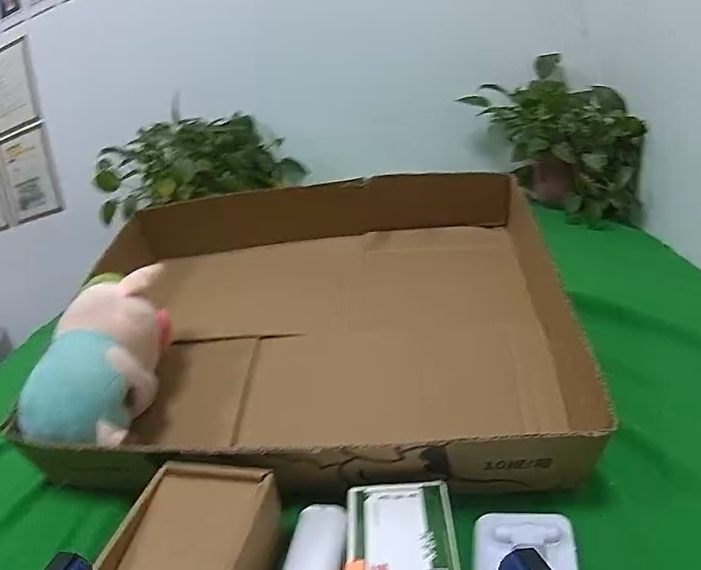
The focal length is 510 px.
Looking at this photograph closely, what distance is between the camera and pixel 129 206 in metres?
1.254

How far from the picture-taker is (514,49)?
4.242ft

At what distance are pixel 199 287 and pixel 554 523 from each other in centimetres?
45.4

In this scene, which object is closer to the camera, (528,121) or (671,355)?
(671,355)

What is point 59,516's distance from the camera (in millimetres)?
329

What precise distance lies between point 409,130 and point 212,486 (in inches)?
51.25

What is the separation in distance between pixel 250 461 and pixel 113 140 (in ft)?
4.900

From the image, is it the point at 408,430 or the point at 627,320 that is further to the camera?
the point at 627,320

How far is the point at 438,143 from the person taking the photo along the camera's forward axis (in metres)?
1.425

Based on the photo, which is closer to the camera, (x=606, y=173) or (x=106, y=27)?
(x=606, y=173)

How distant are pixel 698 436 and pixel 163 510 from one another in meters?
0.427

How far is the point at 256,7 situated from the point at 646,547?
151.5cm

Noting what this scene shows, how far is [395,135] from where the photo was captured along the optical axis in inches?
56.20

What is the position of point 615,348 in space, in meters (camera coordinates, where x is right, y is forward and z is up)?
(0.292, 0.502, -0.053)

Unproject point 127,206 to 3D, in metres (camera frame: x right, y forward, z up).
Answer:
(-0.578, 1.255, 0.233)

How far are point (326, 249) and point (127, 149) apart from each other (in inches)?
39.56

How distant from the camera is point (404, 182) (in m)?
0.619

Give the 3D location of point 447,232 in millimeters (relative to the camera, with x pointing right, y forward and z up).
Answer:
(119, 619, 67)

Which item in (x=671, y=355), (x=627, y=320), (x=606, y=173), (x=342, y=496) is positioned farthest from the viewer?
(x=606, y=173)

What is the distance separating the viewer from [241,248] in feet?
2.122

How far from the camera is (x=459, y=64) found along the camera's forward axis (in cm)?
133.1

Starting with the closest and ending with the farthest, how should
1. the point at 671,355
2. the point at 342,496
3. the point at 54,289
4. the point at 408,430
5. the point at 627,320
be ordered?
1. the point at 342,496
2. the point at 408,430
3. the point at 671,355
4. the point at 627,320
5. the point at 54,289

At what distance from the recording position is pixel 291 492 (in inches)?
12.35
